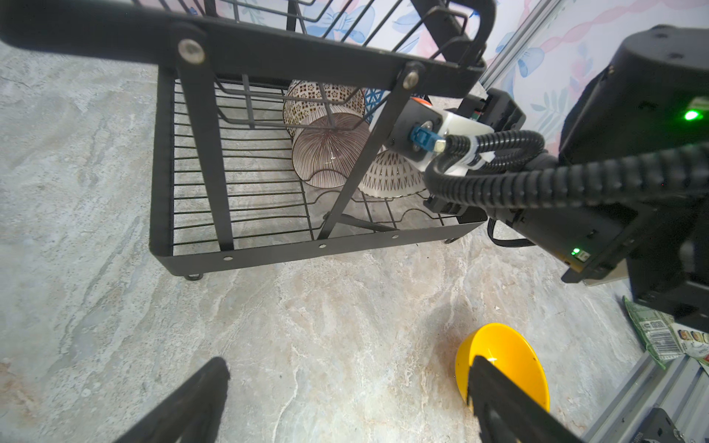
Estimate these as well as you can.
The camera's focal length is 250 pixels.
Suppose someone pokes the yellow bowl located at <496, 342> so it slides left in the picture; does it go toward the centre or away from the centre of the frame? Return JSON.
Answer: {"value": "toward the centre"}
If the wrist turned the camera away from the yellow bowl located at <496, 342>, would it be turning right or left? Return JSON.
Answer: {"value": "left"}
